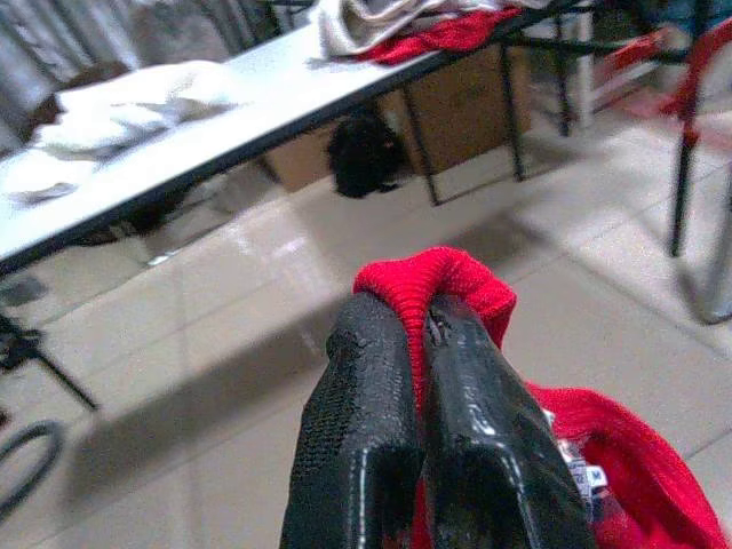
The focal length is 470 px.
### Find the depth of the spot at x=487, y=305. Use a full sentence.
The spot at x=487, y=305 appears at a camera distance of 9.5 centimeters.

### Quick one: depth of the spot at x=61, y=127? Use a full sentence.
Measured from the camera, the spot at x=61, y=127 is 68.6 centimeters away.

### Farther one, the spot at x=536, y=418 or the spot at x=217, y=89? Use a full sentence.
Of the spot at x=536, y=418 and the spot at x=217, y=89, the more remote from the camera is the spot at x=217, y=89.

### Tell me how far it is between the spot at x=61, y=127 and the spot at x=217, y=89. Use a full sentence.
The 3D distance between the spot at x=61, y=127 and the spot at x=217, y=89 comes to 23.7 centimeters.

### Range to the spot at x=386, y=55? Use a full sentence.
The image puts the spot at x=386, y=55 at a depth of 62.7 centimeters.

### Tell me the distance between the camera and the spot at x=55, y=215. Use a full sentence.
The spot at x=55, y=215 lies at roughly 58.7 centimeters from the camera.

